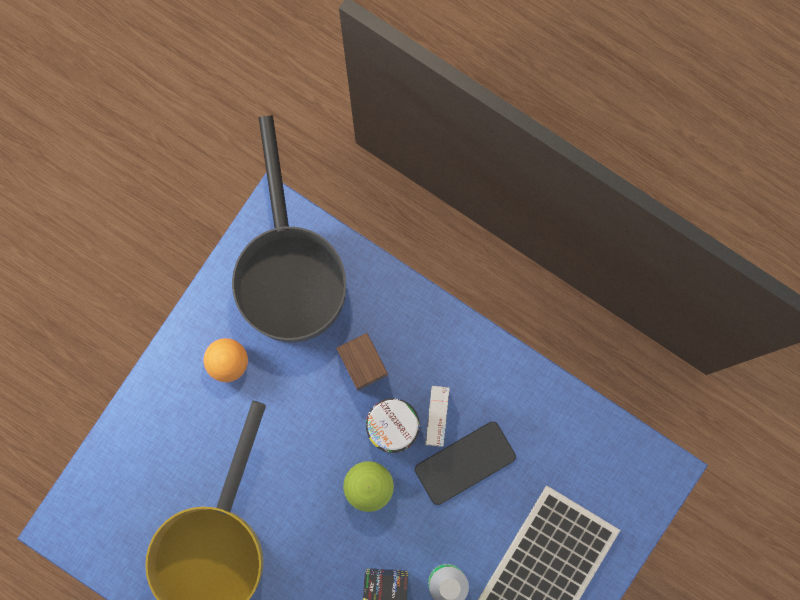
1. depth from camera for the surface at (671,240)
Approximately 3.00 m
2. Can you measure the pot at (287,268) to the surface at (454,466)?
Approximately 0.40 m
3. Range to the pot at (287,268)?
Approximately 3.16 m
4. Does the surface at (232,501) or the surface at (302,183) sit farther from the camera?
The surface at (302,183)
